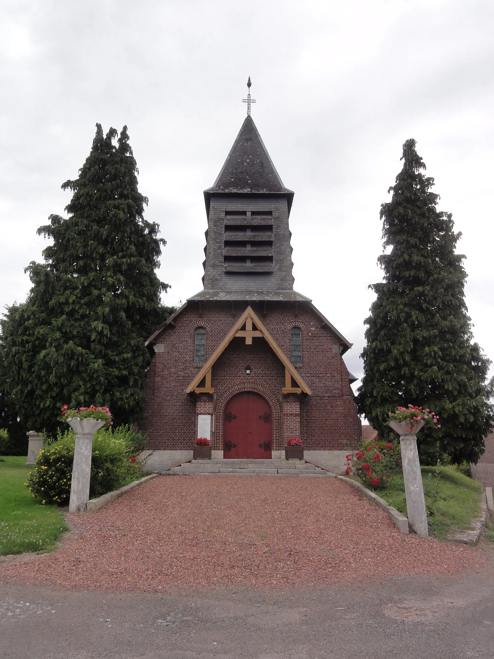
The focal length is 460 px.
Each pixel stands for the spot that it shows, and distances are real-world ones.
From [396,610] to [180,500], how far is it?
6.13m

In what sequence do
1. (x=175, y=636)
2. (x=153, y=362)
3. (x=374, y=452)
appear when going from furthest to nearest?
(x=153, y=362) → (x=374, y=452) → (x=175, y=636)

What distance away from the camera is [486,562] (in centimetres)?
739

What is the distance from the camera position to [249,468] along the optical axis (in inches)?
598

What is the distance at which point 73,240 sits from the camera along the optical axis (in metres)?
18.1

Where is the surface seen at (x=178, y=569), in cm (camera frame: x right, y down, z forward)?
(-95, 332, 643)

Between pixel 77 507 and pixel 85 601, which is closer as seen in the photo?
pixel 85 601

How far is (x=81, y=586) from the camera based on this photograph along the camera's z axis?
5.80m

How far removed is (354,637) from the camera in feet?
15.0

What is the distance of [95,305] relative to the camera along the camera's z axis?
689 inches

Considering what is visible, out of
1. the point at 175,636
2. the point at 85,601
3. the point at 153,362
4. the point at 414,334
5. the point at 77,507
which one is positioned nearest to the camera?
the point at 175,636

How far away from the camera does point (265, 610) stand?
205 inches

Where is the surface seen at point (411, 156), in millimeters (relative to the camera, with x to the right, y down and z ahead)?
(6282, -6619, 17781)

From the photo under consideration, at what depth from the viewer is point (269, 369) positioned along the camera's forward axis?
1797cm

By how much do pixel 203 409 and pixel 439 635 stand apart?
13.0 m

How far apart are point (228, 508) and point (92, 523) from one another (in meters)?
2.71

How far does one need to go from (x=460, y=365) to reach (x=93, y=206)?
49.8 ft

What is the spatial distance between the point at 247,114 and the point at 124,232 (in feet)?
43.3

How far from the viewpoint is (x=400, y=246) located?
17.0m

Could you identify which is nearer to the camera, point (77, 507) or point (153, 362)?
point (77, 507)

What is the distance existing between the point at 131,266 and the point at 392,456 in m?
11.9

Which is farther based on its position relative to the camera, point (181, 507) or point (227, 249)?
point (227, 249)

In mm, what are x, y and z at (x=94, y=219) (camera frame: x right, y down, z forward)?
(-6122, -4418, 18703)
